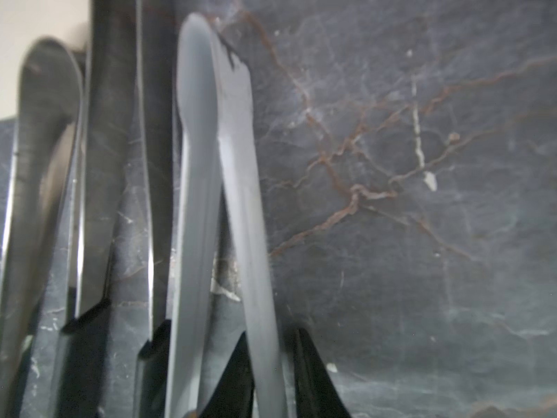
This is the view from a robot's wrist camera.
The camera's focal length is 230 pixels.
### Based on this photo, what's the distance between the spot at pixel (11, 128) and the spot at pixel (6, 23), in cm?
My estimate is 3.4 cm.

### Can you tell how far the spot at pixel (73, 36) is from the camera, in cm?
Estimated at 7.5 cm.

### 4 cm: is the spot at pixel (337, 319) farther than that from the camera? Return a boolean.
True

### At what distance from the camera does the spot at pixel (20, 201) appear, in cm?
9.0 cm from the camera.

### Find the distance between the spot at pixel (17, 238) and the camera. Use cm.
Its depth is about 9.5 cm.

